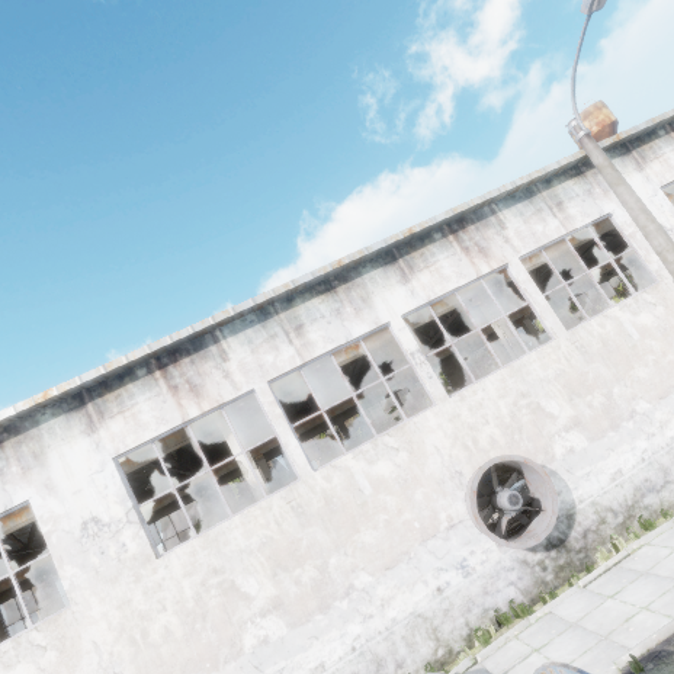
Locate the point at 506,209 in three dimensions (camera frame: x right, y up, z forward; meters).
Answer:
(5.16, 3.80, 14.37)

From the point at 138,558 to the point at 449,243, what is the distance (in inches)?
457

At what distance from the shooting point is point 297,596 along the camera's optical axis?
34.0 ft

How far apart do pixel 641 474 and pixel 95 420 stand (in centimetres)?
1416

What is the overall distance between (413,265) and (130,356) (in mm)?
7937

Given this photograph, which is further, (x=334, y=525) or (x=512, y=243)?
(x=512, y=243)

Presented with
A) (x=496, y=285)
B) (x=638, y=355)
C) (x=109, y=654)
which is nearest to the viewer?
(x=109, y=654)

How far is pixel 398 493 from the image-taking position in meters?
11.3

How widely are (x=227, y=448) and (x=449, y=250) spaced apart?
20608mm

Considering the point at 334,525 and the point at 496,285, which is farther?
the point at 496,285

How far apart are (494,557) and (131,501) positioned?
891 centimetres

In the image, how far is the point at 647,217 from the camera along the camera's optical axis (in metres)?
9.13

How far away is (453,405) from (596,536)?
488 cm

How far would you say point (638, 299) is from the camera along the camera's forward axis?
13.7 meters

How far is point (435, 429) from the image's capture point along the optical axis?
11944 millimetres

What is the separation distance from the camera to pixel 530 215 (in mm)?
14376

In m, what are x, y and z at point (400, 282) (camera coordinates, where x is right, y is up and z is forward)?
(1.81, 1.49, 13.28)

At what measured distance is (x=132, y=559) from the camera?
1040 cm

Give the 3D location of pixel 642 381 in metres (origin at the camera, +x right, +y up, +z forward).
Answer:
(8.67, -1.28, 12.84)

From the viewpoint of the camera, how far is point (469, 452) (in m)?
11.8

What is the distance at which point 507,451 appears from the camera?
39.0 ft

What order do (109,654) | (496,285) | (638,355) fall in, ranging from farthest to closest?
1. (496,285)
2. (638,355)
3. (109,654)

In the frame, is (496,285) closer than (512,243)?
No
